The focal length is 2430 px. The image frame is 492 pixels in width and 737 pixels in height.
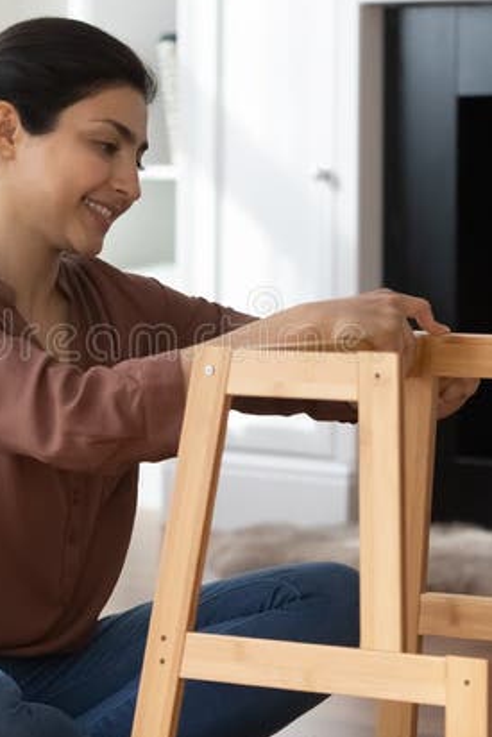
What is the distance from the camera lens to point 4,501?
2.13 meters

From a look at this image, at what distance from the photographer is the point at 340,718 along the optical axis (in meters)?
2.73

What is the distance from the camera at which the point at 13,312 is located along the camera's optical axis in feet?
7.14

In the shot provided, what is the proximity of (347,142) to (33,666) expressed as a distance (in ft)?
6.26

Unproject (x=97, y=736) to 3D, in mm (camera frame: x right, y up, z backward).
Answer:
(-132, -326, -2158)

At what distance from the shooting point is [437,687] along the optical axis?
1832 mm

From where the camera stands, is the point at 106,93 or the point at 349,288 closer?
the point at 106,93

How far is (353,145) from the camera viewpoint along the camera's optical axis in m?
4.00

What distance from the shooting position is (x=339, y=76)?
401 centimetres

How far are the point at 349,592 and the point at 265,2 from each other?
1.94 meters

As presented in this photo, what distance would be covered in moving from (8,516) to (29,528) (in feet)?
0.09

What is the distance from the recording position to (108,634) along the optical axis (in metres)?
2.30

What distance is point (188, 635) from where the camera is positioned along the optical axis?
76.7 inches

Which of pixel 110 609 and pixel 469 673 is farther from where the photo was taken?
pixel 110 609

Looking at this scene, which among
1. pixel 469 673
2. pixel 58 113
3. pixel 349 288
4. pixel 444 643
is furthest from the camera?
pixel 349 288

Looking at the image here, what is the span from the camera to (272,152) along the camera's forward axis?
4090mm

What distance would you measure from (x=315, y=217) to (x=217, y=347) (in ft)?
6.88

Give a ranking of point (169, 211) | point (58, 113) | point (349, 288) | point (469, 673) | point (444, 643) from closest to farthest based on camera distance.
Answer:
point (469, 673) → point (58, 113) → point (444, 643) → point (349, 288) → point (169, 211)

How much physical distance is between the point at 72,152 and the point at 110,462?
0.30m

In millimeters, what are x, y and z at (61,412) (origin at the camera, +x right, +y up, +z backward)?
(-149, -35, -1962)

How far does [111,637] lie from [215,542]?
1453 mm

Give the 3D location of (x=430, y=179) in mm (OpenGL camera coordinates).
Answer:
(303, 310, -3999)
